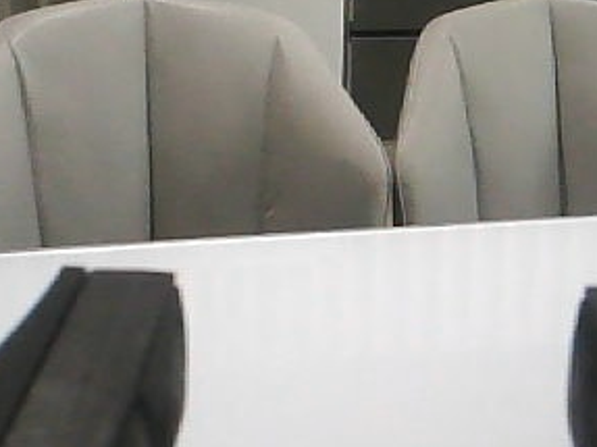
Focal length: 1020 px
Operator: nearer the camera? the spot at (x=26, y=371) or the spot at (x=529, y=129)
(A) the spot at (x=529, y=129) (B) the spot at (x=26, y=371)
Robot: B
Operator: What's the distance to the spot at (x=175, y=129) from the camera position?
(A) 56 centimetres (B) 117 centimetres (C) 245 centimetres (D) 515 centimetres
Robot: B
Operator: Estimate the camera's range to the spot at (x=236, y=152).
(A) 63 centimetres (B) 19 centimetres (C) 34 centimetres (D) 116 centimetres
Robot: D
